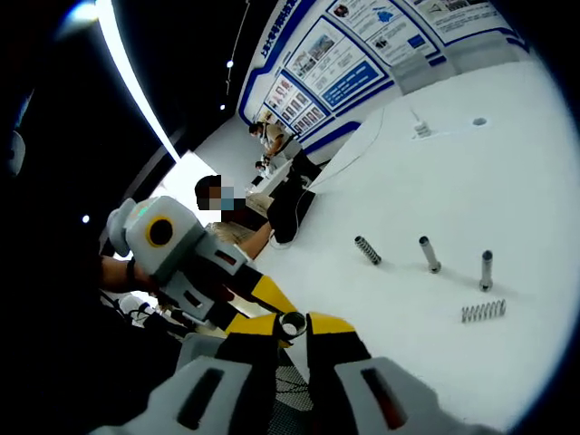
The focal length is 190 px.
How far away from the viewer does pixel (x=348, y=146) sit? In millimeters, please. 826
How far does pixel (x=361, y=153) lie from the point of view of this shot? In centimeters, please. 63.8
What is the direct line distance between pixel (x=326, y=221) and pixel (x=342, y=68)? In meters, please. 2.328
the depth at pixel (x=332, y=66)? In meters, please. 1.766
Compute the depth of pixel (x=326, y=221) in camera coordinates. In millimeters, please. 492
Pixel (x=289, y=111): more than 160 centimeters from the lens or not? yes
